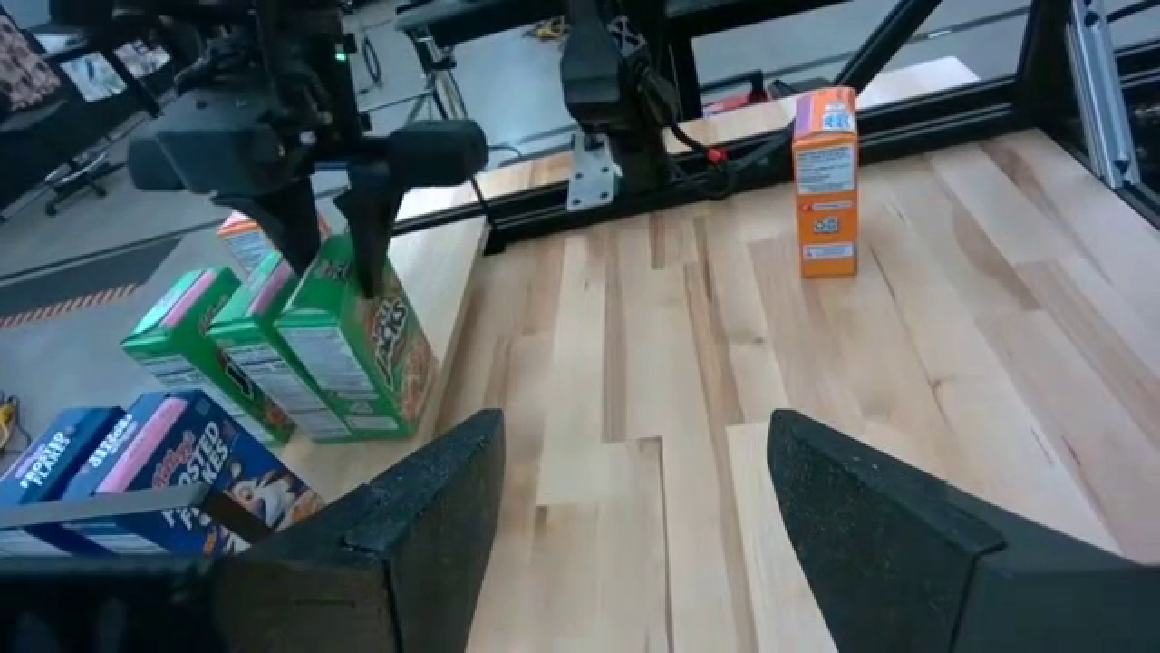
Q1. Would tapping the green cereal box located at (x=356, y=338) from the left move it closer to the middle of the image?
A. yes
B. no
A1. A. yes

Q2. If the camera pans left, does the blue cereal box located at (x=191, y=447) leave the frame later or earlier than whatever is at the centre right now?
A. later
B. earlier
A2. A. later

